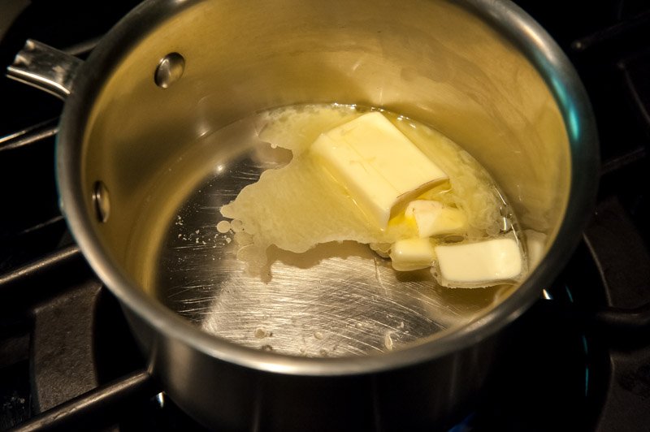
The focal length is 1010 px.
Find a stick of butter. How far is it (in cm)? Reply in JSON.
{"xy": [376, 165], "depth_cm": 39.8}
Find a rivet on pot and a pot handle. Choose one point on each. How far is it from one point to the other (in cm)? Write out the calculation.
Rivet on pot: at (101, 201), depth: about 35.6 cm
Pot handle: at (45, 68), depth: about 33.1 cm
Difference in the image plane: about 4.5 cm
Depth difference = 35.6 - 33.1 = 2.5 cm
Total distance = sqrt(difference in the image plane^2 + depth difference^2) = sqrt(4.5^2 + 2.5^2) = 5.1 cm
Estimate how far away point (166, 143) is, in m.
0.413
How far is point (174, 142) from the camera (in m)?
0.418
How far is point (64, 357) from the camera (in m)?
0.337
